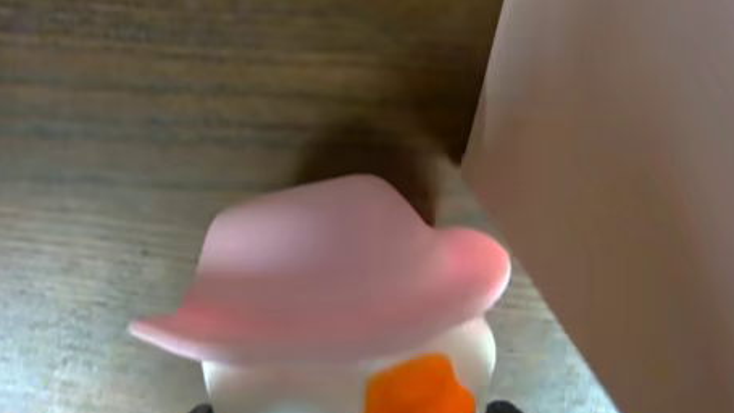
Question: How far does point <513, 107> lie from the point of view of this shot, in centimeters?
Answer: Point <513, 107> sits about 11.1 centimeters away.

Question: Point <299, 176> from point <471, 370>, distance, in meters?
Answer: Somewhere around 0.057 meters.

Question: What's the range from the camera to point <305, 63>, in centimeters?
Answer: I'd estimate 11.1 centimeters.

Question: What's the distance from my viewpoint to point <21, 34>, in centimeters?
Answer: About 11.2 centimeters.

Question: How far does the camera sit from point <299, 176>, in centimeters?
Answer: That's 11.8 centimeters.

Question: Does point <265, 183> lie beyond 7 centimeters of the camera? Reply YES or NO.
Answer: YES

